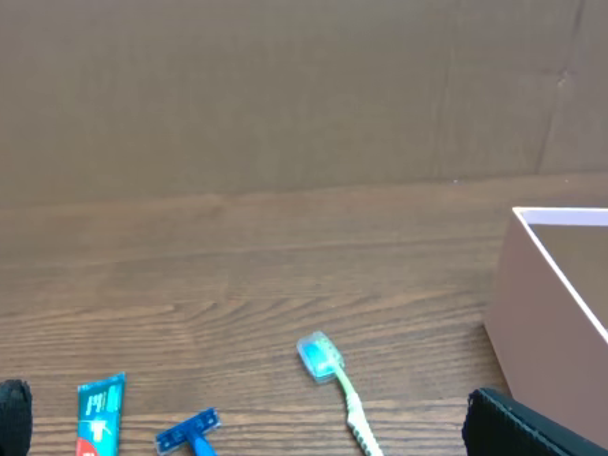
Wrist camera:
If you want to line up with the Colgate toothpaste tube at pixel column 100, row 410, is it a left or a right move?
left
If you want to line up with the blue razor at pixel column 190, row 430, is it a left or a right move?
left
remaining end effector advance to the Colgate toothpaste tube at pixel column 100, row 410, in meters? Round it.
0.14 m
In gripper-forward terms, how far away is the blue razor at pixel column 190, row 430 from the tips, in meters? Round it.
0.12 m
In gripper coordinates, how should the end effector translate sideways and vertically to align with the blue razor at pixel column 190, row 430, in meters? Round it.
left by 0.04 m, down by 0.15 m
